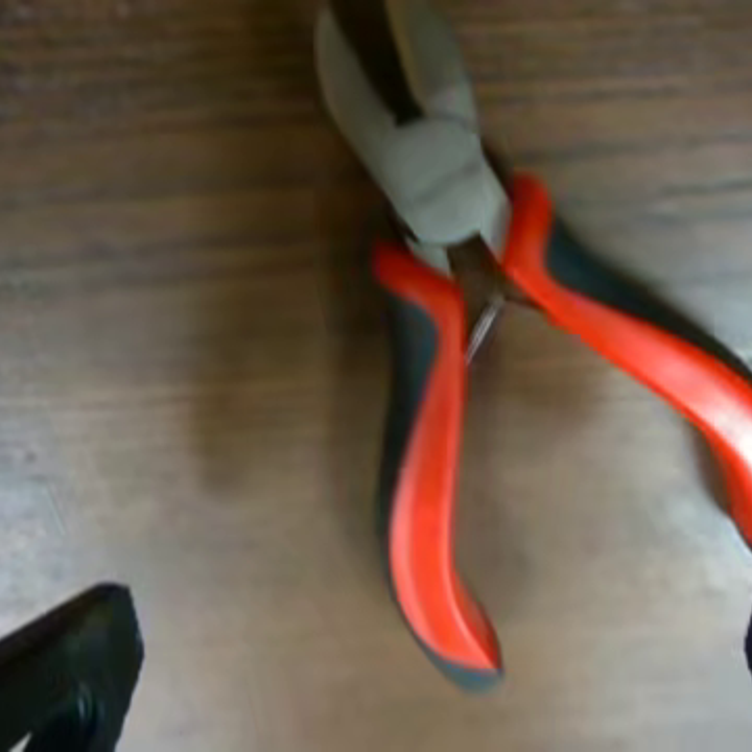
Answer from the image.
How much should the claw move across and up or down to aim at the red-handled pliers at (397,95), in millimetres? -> left 5 / up 67
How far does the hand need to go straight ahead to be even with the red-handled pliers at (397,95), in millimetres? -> 15
